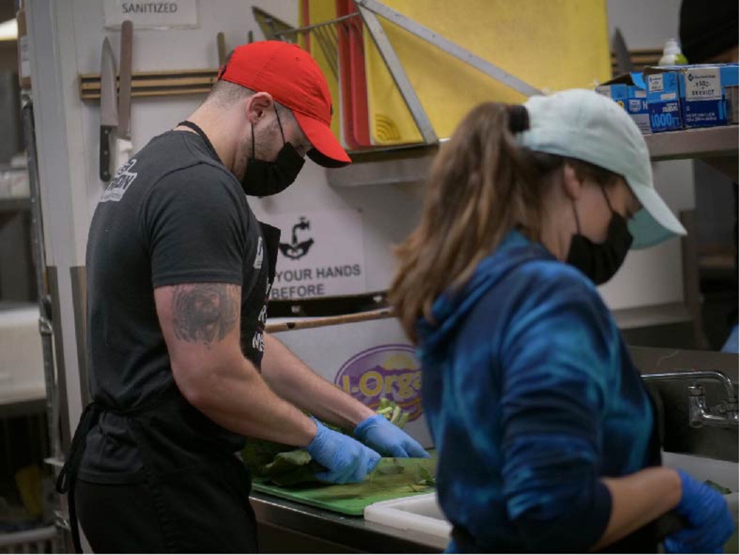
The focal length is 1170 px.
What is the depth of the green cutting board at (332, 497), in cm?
243.9
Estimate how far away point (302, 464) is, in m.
2.514
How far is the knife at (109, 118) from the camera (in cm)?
288.7
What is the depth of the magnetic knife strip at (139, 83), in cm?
297.1
